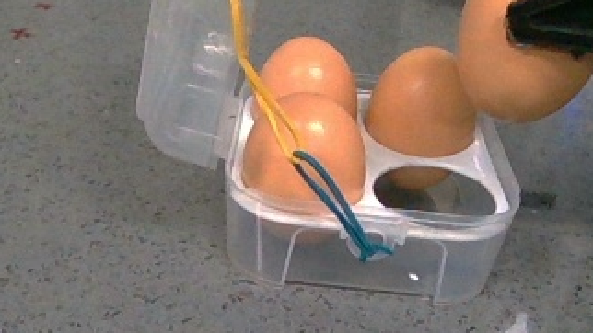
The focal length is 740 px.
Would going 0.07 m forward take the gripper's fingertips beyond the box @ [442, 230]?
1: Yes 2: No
2
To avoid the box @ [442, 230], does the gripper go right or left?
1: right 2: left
2
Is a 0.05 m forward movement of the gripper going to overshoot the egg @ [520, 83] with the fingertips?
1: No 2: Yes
1
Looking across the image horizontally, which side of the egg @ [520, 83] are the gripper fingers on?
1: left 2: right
1
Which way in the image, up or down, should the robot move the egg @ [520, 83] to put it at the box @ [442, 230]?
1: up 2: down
2
